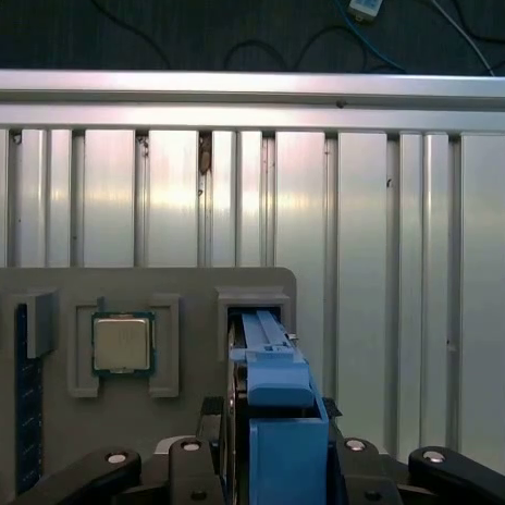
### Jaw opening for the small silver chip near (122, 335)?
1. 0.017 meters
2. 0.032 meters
2. 0.032 meters

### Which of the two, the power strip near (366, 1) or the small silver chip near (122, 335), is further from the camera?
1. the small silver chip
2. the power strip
2. the power strip

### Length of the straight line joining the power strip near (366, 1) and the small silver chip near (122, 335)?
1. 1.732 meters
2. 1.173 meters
2. 1.173 meters

